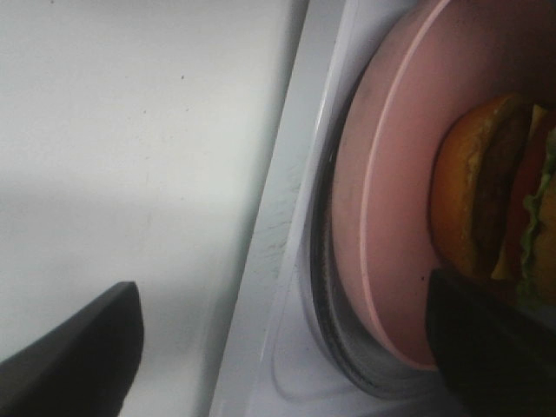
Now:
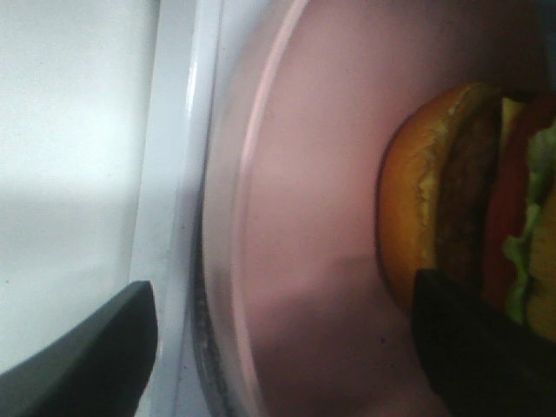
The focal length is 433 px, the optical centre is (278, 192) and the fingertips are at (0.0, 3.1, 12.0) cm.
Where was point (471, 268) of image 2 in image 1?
[498, 220]
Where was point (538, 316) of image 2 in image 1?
[540, 248]
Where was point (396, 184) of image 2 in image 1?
[451, 159]
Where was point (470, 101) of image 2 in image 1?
[509, 106]
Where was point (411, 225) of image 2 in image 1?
[459, 187]
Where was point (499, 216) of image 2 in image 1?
[523, 183]
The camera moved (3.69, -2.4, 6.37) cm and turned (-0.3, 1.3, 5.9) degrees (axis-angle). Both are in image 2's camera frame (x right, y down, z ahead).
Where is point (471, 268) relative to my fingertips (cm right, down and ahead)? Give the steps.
In image 1: (498, 220)
Lens distortion: small
Corrected for the turn = (498, 220) rotated by (0.3, -1.3, -5.9) degrees = (487, 195)
Parallax in y = 195 - 268 = -73 px
Pixels from centre = 195 - 192 = 3 px
Depth = (focal length * move down - pixels from centre * move ahead) / parallax = (433 * (-2.4) - 3 * 6.37) / (-73) = (-1039.2 - 19.11) / (-73) = -1058.31 / (-73) = 14.5 cm
Right of the camera = (x - centre x) * depth / focal length = (471 - 278) * 14.5 / 433 = 6.5 cm
Down from the camera = (y - centre y) * depth / focal length = (268 - 192) * 14.5 / 433 = 2.5 cm
From the fingertips = (right, down, depth) - fingertips = (6.5, 2.5, 14.5) - (0.0, 3.1, 12.0) = (6.5, -0.6, 2.5) cm
Would the fingertips close on that exact spot? no
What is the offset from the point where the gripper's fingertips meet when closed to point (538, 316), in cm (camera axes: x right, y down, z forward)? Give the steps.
In image 1: (540, 248)
Lens distortion: small
Corrected for the turn = (540, 248) rotated by (0.3, -1.3, -5.9) degrees = (531, 219)
Parallax in y = 219 - 316 = -97 px
Pixels from centre = 219 - 192 = 27 px
Depth = (focal length * move down - pixels from centre * move ahead) / parallax = (433 * (-2.4) - 27 * 6.37) / (-97) = (-1039.2 - 171.99) / (-97) = -1211.19 / (-97) = 12.5 cm
Right of the camera = (x - centre x) * depth / focal length = (538 - 278) * 12.5 / 433 = 7.5 cm
Down from the camera = (y - centre y) * depth / focal length = (316 - 192) * 12.5 / 433 = 3.6 cm
From the fingertips = (right, down, depth) - fingertips = (7.5, 3.6, 12.5) - (0.0, 3.1, 12.0) = (7.5, 0.5, 0.5) cm
Would the fingertips close on that exact spot? no
